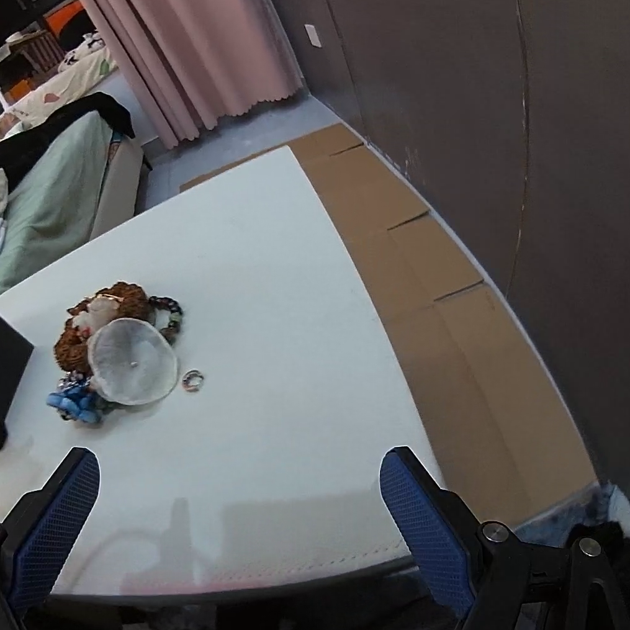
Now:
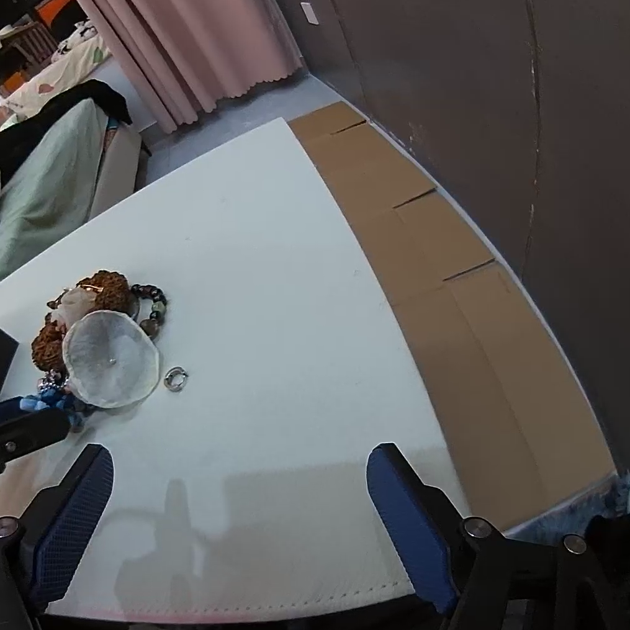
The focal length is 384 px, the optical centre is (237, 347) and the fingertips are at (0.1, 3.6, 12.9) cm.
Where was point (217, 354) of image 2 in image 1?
[231, 360]
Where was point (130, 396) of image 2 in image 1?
[150, 395]
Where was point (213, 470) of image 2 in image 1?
[227, 461]
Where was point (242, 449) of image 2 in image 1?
[253, 441]
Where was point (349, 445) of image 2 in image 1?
[348, 448]
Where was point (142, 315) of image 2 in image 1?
[160, 323]
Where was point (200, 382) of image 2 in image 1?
[215, 383]
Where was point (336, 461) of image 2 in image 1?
[336, 461]
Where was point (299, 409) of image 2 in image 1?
[303, 408]
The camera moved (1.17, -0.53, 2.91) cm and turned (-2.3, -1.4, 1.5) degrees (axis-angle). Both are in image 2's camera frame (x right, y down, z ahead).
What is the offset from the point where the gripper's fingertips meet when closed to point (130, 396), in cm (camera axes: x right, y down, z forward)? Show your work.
Same point in image 1: (150, 395)
Lens distortion: too large to triangulate
Depth ≈ 20.7 cm
Right of the camera ≈ -6.0 cm
Down from the camera ≈ 2.7 cm
Offset = (right, down, depth) − fingertips = (-6.0, 2.7, 20.7) − (0.1, 3.6, 12.9) = (-6.1, -0.9, 7.8) cm
If I closed now, would that point be between the fingertips? no
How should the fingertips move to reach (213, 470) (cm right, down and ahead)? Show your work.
Same point in image 1: (227, 461)
Lens distortion: small
Without the rotation = (227, 461) rotated by (2.3, 1.4, -1.5) degrees = (239, 444)
Shift in x = 239 − 213 = 26 px
Pixels from centre = 239 − 237 = 2 px
Depth = (focal length × move right − pixels from centre × move ahead) / shift = (384 × 1.17 − 2 × 2.91) / 26 = (449.28 − 5.82) / 26 = 443.46 / 26 = 17.1 cm
Right of the camera ≈ -1.1 cm
Down from the camera ≈ 5.7 cm
Offset = (right, down, depth) − fingertips = (-1.1, 5.7, 17.1) − (0.1, 3.6, 12.9) = (-1.2, 2.1, 4.2) cm
If I closed now, would that point be between the fingertips? no
